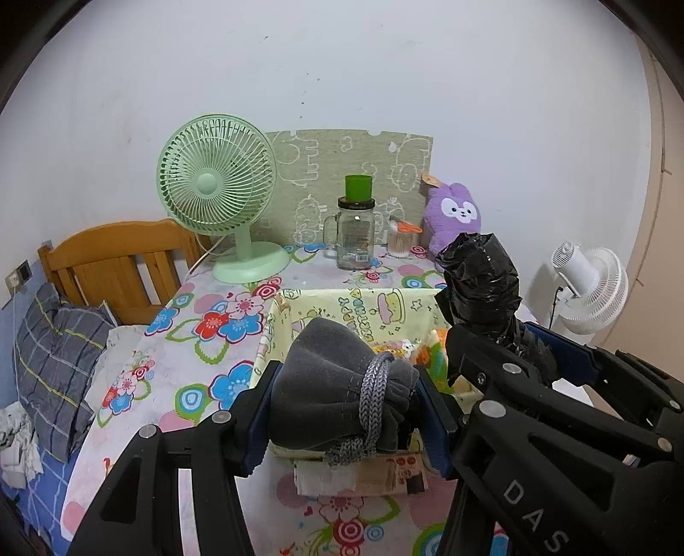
Input: What's the camera's distance to the spot at pixel (331, 102) (centimeters)?
Output: 46.1 cm
Input: What's the camera's distance to the grey drawstring pouch at (337, 385) (centimeters)?
Output: 8.8 cm
Input: What's the camera's distance to the pale yellow fabric box at (342, 308) (centimeters)?
Output: 29.6 cm
Input: What's the camera's distance to the black plastic roll at (483, 286) (centimeters)?
Output: 10.5 cm
Input: What's the camera's distance to the spot at pixel (364, 269) (centimeters)?
Output: 53.7 cm
Input: What's the camera's distance to the spot at pixel (427, 303) (centimeters)?
Output: 30.0 cm
Input: Tell me the distance from the viewpoint to the spot at pixel (224, 345). (in centimeters)
Output: 34.9 cm
